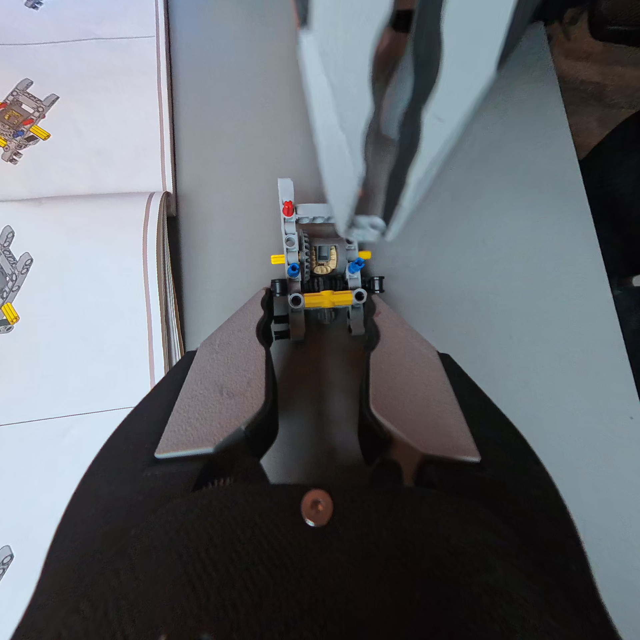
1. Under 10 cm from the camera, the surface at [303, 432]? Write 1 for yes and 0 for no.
0
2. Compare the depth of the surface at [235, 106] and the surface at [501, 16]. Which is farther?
The surface at [235, 106]
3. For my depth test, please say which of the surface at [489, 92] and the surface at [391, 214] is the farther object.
The surface at [489, 92]
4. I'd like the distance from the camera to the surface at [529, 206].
17.8 cm
